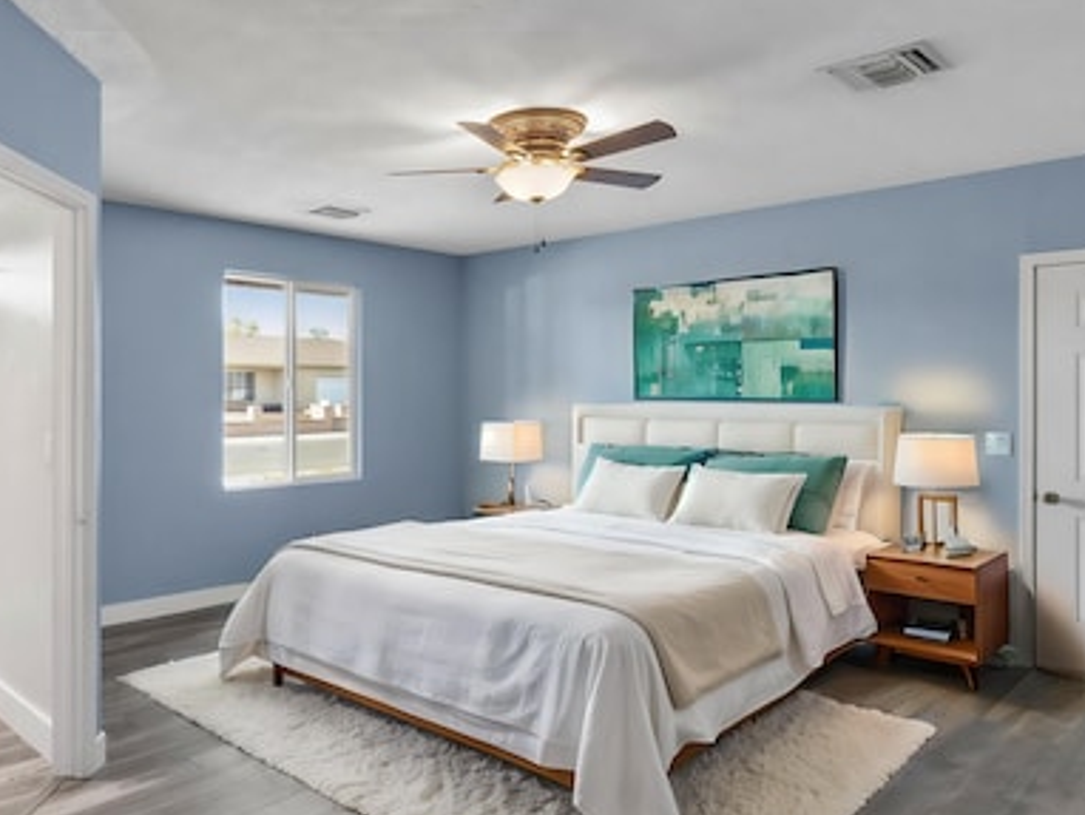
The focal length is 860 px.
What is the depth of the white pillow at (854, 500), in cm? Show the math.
Opposite edges: (863, 459), (840, 531)
Physical size ≈ 40.8 cm
Size in pixels = √((863 - 840)² + (531 - 459)²) = 76 px
Depth = focal length · physical size / size in pixels = 860 · 40.8 / 76 = 461.7 cm
